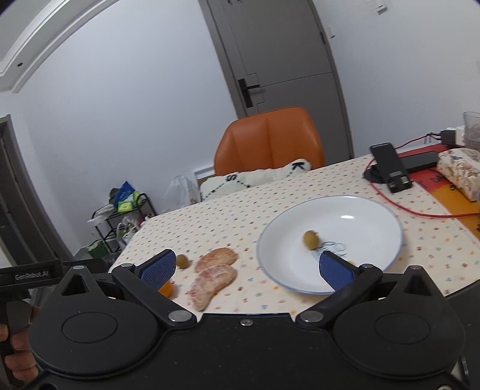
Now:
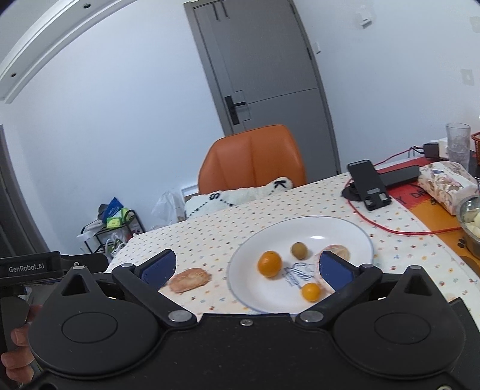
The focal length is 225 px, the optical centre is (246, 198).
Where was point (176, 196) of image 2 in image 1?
[189, 179]
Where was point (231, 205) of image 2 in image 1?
[248, 186]
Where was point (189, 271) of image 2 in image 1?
[214, 251]
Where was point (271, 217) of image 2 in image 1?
[294, 197]
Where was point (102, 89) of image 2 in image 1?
[112, 73]
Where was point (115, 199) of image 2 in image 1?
[126, 182]
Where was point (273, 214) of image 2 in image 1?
[296, 194]
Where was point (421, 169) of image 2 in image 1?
[440, 154]
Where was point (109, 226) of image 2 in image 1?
[120, 210]
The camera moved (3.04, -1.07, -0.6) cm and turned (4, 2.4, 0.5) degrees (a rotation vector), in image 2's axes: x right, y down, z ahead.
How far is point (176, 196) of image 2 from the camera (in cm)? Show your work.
Match in image 1: (189, 179)
Lens distortion: small
With the camera's turn undone = (189, 179) rotated by (-4, -2.4, -0.5) degrees = (179, 195)
Disparity in x = 179 − 176 = 3 px, too small to triangulate
Depth by eye ≈ 173.8 cm
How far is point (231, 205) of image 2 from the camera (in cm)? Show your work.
Match in image 1: (248, 186)
Lens distortion: small
With the camera's turn undone = (248, 186) rotated by (-4, -2.4, -0.5) degrees = (239, 202)
Disparity in x = 239 − 231 = 8 px, too small to triangulate
Depth by eye ≈ 86.3 cm
